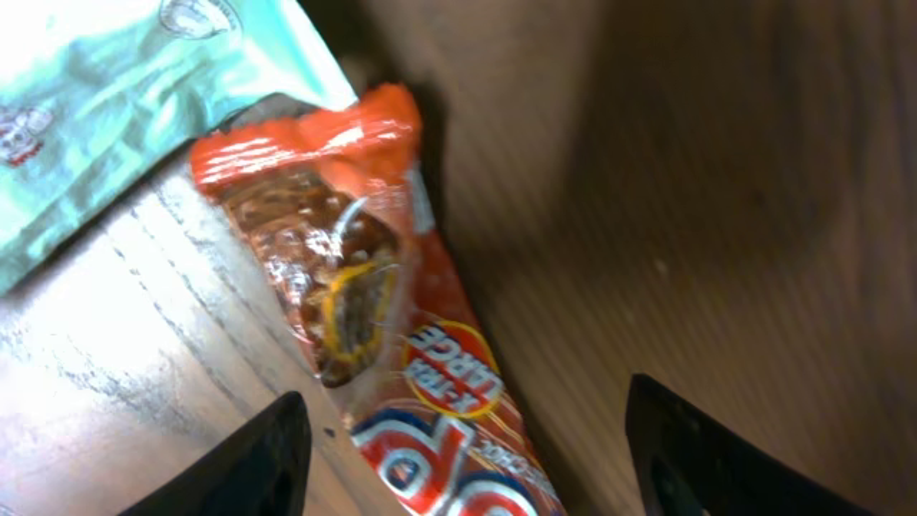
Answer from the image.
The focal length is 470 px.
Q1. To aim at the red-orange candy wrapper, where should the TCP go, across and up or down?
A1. 0.030 meters left, 0.046 meters up.

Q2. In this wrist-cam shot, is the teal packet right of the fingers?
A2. Nope.

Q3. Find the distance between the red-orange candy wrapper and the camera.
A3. 0.097 meters.

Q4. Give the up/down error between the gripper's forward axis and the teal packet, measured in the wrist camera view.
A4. 0.067 meters up.

